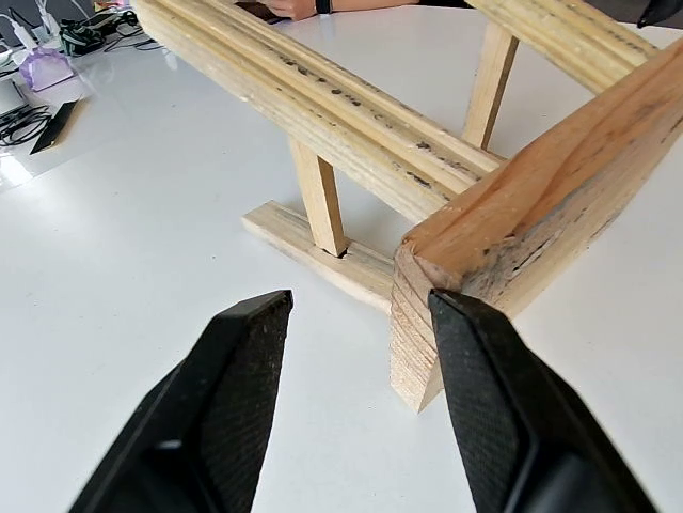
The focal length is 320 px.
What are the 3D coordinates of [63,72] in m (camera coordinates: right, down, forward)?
(-0.687, -0.489, 0.759)

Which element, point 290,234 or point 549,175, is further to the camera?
point 290,234

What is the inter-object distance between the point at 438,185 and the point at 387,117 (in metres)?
0.05

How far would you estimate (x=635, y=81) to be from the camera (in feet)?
0.51

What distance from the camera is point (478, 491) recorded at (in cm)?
6.8

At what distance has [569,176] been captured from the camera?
119mm

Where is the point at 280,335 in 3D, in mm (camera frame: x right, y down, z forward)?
(-20, 16, 92)

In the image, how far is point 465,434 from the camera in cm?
7.4

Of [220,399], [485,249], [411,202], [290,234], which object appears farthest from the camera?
[290,234]

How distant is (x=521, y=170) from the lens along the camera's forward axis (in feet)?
0.38

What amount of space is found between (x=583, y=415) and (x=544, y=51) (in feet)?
0.85

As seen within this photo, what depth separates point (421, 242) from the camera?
0.10m

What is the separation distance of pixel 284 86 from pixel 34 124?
721mm

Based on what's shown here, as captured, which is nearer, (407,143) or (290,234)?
(407,143)

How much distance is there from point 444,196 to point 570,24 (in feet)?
0.57

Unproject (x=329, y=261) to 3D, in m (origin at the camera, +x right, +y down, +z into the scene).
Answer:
(-0.018, -0.013, 0.261)

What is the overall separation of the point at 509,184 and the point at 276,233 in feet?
0.72

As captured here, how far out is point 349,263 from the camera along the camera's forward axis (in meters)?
0.26

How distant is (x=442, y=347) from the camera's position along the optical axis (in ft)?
0.29

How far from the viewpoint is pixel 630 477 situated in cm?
5.0

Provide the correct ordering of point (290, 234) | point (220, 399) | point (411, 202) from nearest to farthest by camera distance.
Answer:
1. point (220, 399)
2. point (411, 202)
3. point (290, 234)

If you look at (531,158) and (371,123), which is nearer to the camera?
(531,158)

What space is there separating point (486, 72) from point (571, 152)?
0.18 meters
